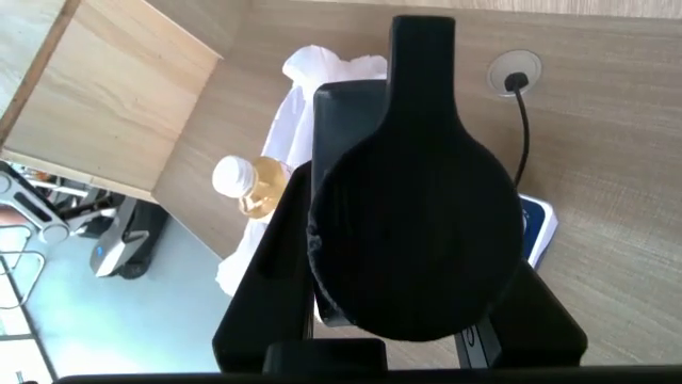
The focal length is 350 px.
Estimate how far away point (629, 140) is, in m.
0.32
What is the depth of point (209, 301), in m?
1.53
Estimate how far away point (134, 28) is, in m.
0.60
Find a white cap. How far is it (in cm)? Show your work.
Position in the image: (232, 172)
Edge pixels: (227, 195), (240, 158)
Span in pixels = √((240 - 227)² + (195 - 158)²) = 39 px
True span ≈ 3.9 cm
Distance from the camera = focal length × true span / span in pixels = 350 × 3.9 / 39 = 35.0 cm
